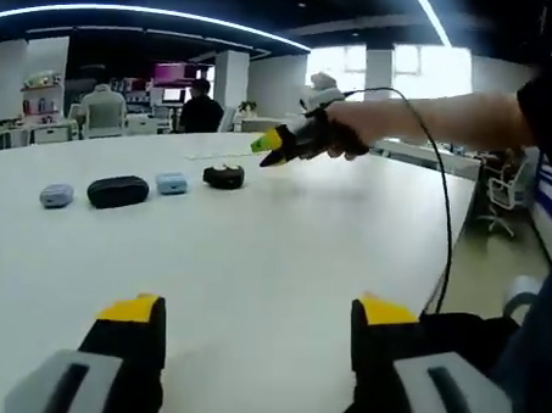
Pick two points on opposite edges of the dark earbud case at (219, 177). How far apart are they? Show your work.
True size: about 6.9 cm
Edges: (202, 177), (244, 177)
Size in the image = 244 - 202 = 42 px
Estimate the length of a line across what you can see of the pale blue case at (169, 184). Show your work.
True size: about 4.7 cm
Edges: (156, 184), (187, 184)
Size in the image = 187 - 156 = 31 px
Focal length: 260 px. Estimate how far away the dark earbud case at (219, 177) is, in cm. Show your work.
Distance = focal length * true size / size in the image = 260 * 6.9 / 42 = 42.7 cm
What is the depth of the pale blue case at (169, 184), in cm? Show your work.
Distance = focal length * true size / size in the image = 260 * 4.7 / 31 = 39.4 cm
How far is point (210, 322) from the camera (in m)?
0.147
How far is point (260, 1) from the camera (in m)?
3.339
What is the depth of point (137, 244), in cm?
22.7
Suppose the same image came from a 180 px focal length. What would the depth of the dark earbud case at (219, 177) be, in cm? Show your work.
Distance = focal length * true size / size in the image = 180 * 6.9 / 42 = 29.6 cm
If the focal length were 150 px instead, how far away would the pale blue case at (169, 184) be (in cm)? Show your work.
Distance = focal length * true size / size in the image = 150 * 4.7 / 31 = 22.7 cm
